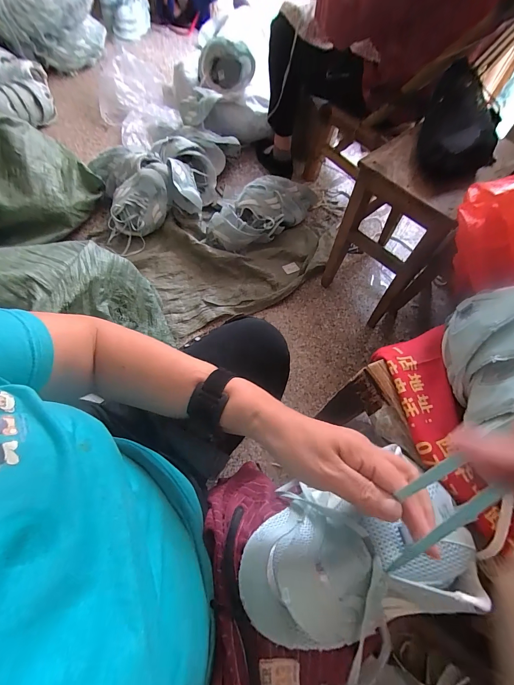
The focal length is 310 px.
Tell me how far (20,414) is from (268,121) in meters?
1.280

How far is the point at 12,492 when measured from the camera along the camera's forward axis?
17.7 cm

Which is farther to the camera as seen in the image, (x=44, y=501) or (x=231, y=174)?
(x=231, y=174)

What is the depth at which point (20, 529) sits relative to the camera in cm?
17.1

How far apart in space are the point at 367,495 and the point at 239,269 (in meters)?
0.866

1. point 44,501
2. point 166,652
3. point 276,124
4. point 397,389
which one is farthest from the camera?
point 276,124

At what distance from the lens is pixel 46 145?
100.2 cm

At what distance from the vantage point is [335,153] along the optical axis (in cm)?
103.7

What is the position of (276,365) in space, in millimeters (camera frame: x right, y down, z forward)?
(29, 34, 474)

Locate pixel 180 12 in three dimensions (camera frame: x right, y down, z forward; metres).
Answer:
(-0.467, -2.021, 1.851)

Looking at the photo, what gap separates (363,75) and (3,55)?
1.594 m

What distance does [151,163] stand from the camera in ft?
3.438

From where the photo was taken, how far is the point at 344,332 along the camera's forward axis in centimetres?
95.1

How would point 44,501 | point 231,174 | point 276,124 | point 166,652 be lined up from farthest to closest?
point 231,174 > point 276,124 > point 166,652 > point 44,501

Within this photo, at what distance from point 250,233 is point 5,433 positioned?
0.916 meters

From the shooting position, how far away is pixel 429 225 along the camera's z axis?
24.80 inches

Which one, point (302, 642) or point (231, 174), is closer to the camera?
point (302, 642)

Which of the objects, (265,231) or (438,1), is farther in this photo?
(265,231)

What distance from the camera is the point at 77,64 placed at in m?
1.576

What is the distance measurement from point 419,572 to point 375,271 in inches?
36.23

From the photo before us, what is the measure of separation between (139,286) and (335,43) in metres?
0.854

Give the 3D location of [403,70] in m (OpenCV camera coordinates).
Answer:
(0.374, -0.698, 0.789)

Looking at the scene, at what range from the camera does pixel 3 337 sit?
23.7 centimetres
